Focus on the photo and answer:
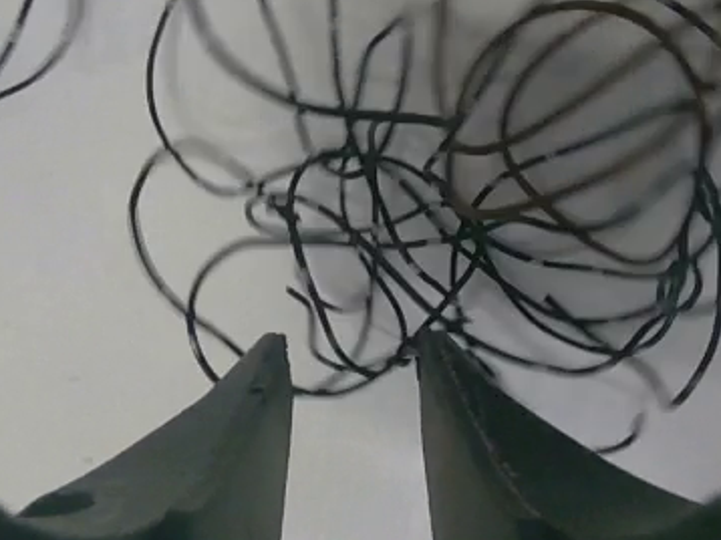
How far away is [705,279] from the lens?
0.154 m

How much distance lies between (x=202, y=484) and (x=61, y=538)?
40 millimetres

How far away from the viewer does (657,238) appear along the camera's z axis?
154 mm

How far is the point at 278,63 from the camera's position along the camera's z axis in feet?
0.562

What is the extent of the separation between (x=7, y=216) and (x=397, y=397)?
0.396 ft

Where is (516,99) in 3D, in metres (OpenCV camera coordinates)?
(0.031, -0.034, 0.155)

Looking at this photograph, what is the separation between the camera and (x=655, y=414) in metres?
0.168

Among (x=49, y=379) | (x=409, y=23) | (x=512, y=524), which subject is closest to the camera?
(x=512, y=524)

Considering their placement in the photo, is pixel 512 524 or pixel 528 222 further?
pixel 528 222

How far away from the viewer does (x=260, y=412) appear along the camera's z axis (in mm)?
103

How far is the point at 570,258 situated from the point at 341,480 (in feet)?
0.289

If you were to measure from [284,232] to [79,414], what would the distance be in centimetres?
10.0

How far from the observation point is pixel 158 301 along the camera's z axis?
0.210 metres

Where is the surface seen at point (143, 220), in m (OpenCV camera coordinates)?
(-0.056, -0.013, 0.201)

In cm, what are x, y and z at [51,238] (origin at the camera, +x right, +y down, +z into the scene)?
(-8.5, -0.9, 21.6)

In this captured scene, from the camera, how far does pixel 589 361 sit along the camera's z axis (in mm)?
169

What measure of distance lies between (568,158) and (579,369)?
0.154 ft

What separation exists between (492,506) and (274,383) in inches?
2.14

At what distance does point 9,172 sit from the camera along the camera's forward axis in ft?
0.698

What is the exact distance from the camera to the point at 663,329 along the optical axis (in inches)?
6.32

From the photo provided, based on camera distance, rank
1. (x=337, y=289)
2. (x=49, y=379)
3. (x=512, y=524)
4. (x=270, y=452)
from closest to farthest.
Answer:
1. (x=512, y=524)
2. (x=270, y=452)
3. (x=337, y=289)
4. (x=49, y=379)

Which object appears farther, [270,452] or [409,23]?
[409,23]

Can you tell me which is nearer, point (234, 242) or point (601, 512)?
point (601, 512)
